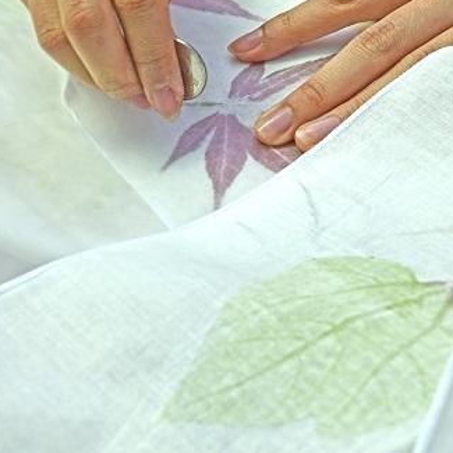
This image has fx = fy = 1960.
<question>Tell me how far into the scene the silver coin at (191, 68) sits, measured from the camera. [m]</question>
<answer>From the lens, the silver coin at (191, 68) is about 0.719 m away.</answer>
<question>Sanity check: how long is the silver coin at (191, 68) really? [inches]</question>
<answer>From one end to the other, the silver coin at (191, 68) is roughly 0.9 in.</answer>
